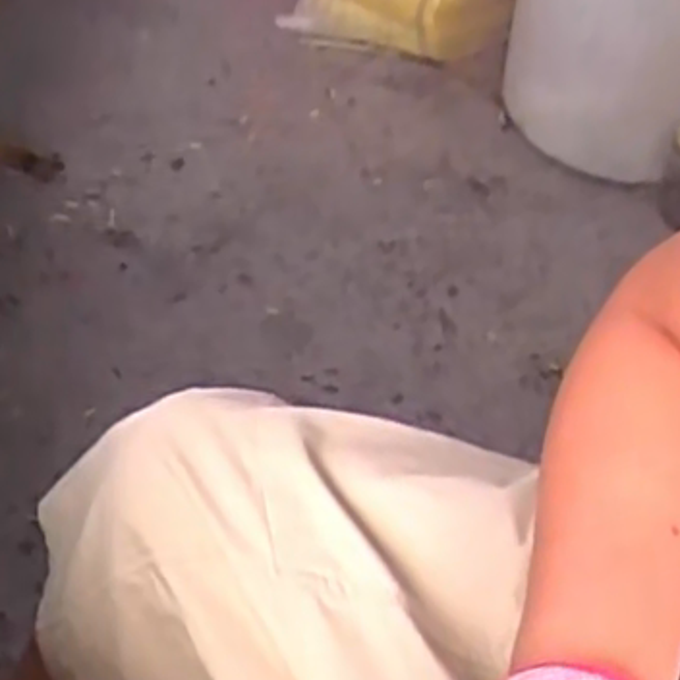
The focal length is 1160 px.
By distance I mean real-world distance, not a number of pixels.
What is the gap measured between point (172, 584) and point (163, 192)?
83.1 centimetres

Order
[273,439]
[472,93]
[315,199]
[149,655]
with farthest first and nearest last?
[472,93] > [315,199] > [149,655] > [273,439]

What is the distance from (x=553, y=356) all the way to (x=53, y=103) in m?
0.68

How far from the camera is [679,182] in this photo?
1.42 meters

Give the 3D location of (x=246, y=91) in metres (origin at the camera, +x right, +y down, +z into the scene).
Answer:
(-0.116, -0.307, 1.433)

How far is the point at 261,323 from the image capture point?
126.8 centimetres

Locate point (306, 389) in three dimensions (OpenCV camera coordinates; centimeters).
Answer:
(-3.5, 5.1, 120.2)

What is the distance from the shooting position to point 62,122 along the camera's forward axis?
4.651ft

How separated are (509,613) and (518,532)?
40mm

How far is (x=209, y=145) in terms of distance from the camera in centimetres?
137.9

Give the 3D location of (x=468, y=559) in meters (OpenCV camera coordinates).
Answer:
(0.061, 0.104, 0.549)

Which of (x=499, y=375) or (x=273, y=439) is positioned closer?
(x=273, y=439)

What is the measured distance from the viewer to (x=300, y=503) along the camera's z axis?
1.880 ft

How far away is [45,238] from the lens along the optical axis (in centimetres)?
129.6

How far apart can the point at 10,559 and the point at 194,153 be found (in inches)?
22.05

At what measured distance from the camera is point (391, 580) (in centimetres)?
53.9

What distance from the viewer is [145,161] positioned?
4.594 ft

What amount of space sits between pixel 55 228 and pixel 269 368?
305mm

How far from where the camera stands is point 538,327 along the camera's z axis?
1305mm

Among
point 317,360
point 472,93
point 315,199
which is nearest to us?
point 317,360

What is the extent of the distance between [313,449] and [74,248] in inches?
30.48

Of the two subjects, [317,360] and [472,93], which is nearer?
[317,360]

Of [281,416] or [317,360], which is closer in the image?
[281,416]
